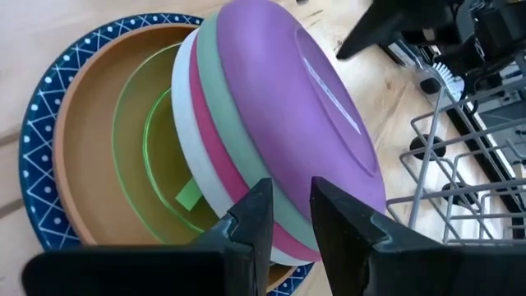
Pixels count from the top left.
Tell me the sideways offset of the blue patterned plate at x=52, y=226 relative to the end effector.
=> Left: 4.2 inches.
